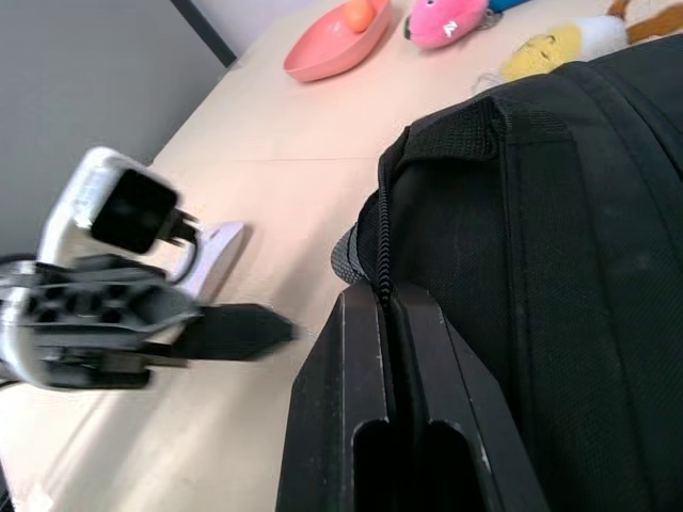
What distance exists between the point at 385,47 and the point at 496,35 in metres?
0.149

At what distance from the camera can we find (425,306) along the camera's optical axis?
0.080m

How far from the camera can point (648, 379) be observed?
8.3 cm

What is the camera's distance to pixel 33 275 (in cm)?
17.6

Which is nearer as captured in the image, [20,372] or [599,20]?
[20,372]

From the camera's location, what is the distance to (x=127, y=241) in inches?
8.36

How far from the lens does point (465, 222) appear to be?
115 millimetres

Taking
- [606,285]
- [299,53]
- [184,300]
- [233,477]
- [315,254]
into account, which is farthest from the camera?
[299,53]

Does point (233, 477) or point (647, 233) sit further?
point (233, 477)

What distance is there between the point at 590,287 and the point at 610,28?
0.285m

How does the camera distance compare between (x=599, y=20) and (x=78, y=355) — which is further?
(x=599, y=20)

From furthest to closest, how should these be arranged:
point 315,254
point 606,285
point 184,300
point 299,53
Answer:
point 299,53 → point 315,254 → point 184,300 → point 606,285

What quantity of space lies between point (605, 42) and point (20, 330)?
37.2cm

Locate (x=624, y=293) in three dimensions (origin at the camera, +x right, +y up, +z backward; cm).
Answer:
(6.5, -0.9, -9.5)

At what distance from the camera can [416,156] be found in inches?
4.94

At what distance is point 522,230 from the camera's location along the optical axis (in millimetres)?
106

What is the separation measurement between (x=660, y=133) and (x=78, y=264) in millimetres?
230

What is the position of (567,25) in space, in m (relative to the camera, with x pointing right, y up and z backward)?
(0.162, 0.163, -0.297)

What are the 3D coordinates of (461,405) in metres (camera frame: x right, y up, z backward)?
(0.018, -0.022, -0.061)

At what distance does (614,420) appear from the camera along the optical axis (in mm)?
80

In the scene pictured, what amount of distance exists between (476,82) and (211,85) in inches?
27.11

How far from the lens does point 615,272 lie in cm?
9.8
